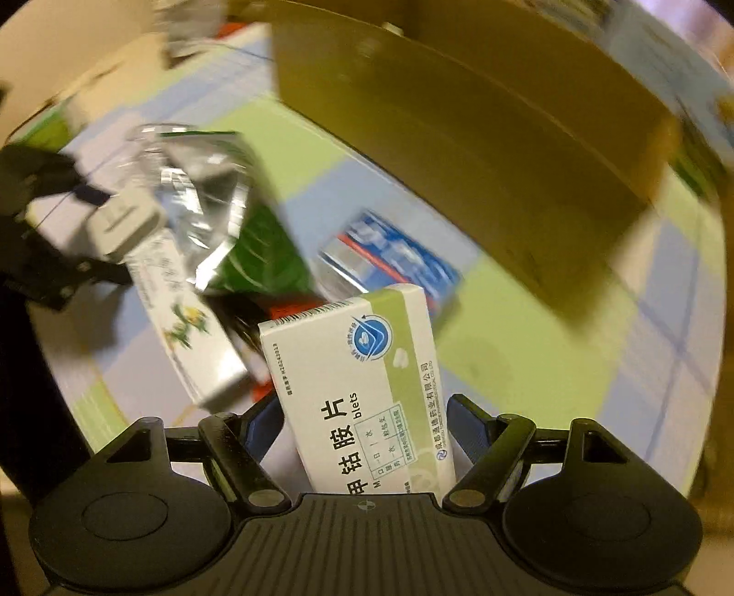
[request] How far away does pixel (x=329, y=419) sit from the point where this was shot?
[reply] I'd estimate 4.5 in.
[request] What distance separates pixel (x=449, y=373) from pixel (x=490, y=185)?
[reply] The distance is about 4.9 in.
[request] Find the distance between pixel (x=464, y=355) and pixel (x=158, y=274).
[reply] Somewhere around 8.4 in.
[request] Quick one: depth of pixel (x=258, y=57)?
[reply] About 13.5 in from the camera.
[request] Next, the distance between pixel (x=258, y=57) and pixel (x=329, y=419).
[reply] I get 18.3 in.
